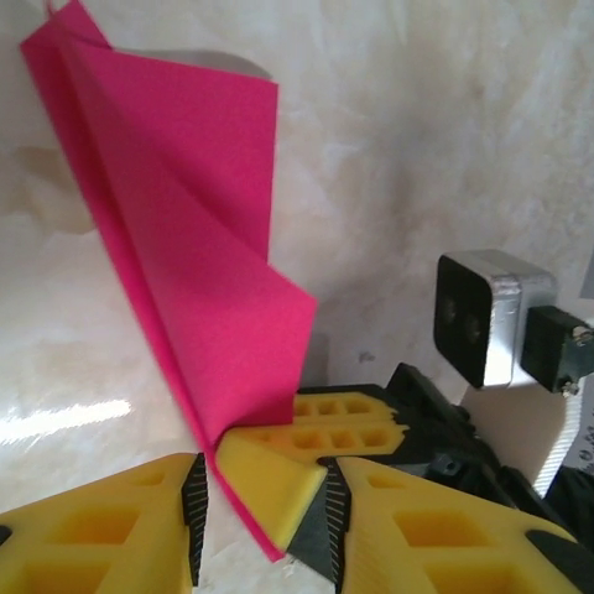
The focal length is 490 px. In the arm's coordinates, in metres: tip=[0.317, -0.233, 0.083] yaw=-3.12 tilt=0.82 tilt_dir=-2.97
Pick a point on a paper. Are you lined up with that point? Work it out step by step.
Paper: at (199, 248)
Going straight down, the gripper lands at: (92, 364)
Gap right in the image ≈ 0.025 m
Gap up in the image ≈ 0.032 m
Image right, in the arm's axes = (cos(yaw), sin(yaw)) = (cos(-3.12), sin(-3.12)) = (-1.000, -0.022)
Image up, in the arm's axes = (-sin(yaw), cos(yaw)) = (0.022, -1.000)
Move = gap right × image right + gap up × image up = 0.025 × (-1.000, -0.022) + 0.032 × (0.022, -1.000) = (-0.024, -0.033) m
Target = tip + move = (0.317, -0.233) + (-0.024, -0.033) = (0.293, -0.266) m
Length of the move = √((-0.024)² + (-0.033)²) = 0.041 m
Lined up (within 0.02 m)? 0.041 ≥ 0.02, so no
